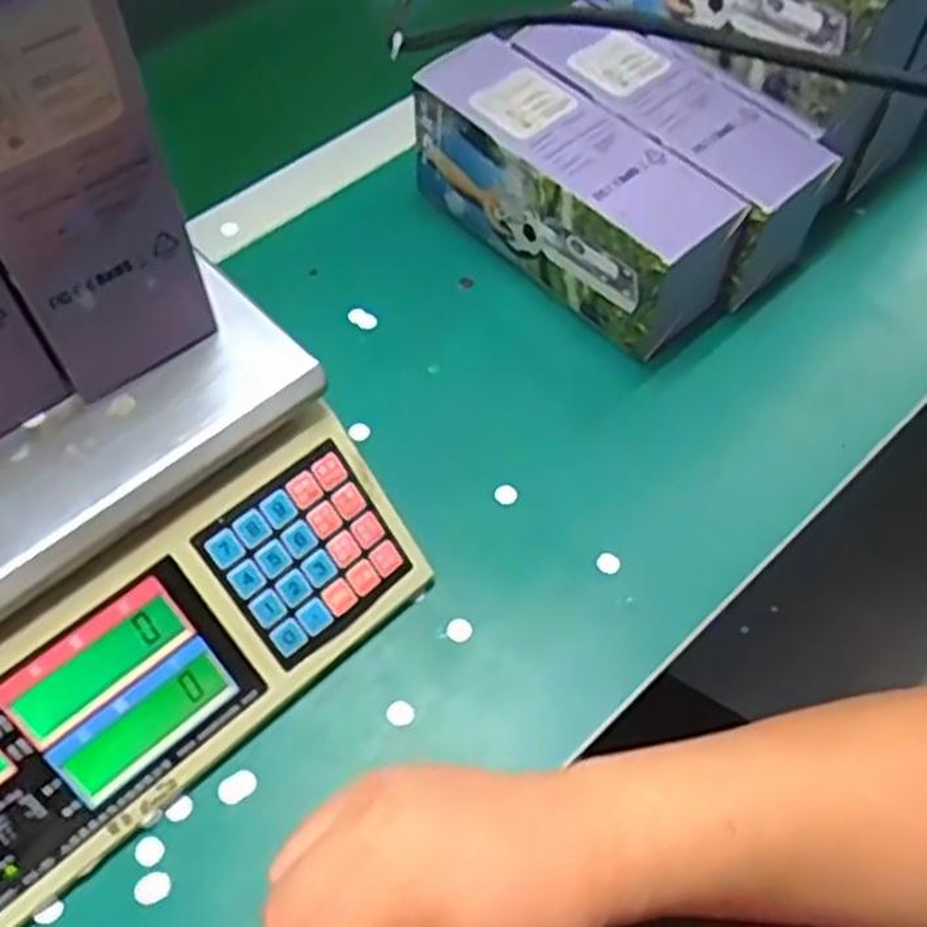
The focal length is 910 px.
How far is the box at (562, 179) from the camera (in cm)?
53.3
